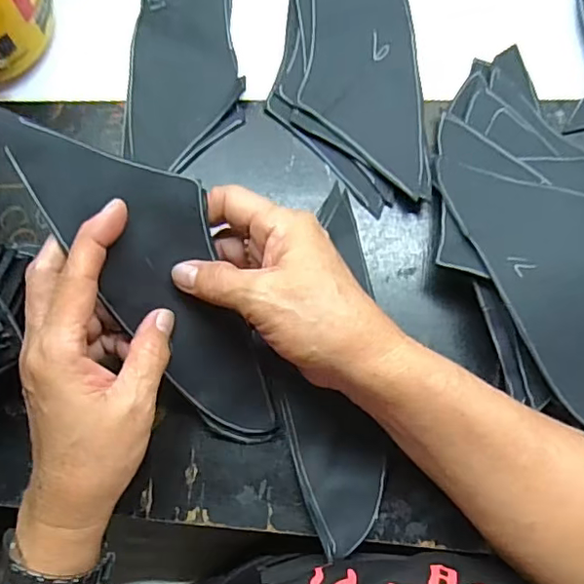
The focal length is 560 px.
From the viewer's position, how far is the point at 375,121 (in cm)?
38.3

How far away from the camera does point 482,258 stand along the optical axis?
326 mm

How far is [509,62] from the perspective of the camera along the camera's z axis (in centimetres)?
39.0

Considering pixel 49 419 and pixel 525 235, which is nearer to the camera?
pixel 49 419

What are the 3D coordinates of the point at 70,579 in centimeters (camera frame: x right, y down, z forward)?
(-11.6, 15.0, 25.7)

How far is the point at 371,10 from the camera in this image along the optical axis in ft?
1.31

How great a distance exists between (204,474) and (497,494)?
16.6 cm

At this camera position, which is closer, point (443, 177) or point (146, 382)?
point (146, 382)

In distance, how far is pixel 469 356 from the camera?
348 mm

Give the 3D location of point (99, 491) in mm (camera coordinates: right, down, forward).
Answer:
(-96, 101, 255)

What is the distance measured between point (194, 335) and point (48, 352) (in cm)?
8.8

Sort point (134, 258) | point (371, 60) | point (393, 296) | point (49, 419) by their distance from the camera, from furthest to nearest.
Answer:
point (371, 60), point (393, 296), point (134, 258), point (49, 419)

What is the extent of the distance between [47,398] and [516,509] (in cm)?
23.3

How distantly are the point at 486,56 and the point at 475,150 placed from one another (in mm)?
67

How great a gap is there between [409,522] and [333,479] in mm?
52

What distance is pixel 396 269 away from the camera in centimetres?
36.2

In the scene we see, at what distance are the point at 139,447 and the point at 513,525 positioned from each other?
19.1cm

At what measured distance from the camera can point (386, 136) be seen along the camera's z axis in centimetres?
37.9

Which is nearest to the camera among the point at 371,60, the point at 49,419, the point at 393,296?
the point at 49,419

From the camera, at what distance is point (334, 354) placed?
264mm

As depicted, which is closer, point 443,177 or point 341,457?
point 341,457

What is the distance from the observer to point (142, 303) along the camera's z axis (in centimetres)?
30.8

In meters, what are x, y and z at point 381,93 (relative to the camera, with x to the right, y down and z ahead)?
(0.053, -0.115, 0.387)
